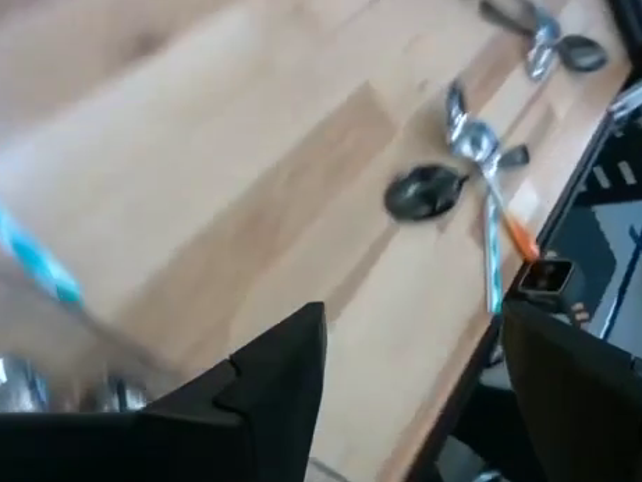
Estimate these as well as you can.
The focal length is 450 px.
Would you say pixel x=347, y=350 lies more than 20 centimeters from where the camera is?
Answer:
yes
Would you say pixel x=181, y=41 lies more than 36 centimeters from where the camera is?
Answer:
no
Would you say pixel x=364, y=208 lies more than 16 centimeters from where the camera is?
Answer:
yes
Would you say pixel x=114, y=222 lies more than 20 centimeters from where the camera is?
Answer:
yes
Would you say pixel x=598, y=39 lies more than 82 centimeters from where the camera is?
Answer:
no
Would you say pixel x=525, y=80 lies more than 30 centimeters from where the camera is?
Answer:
yes
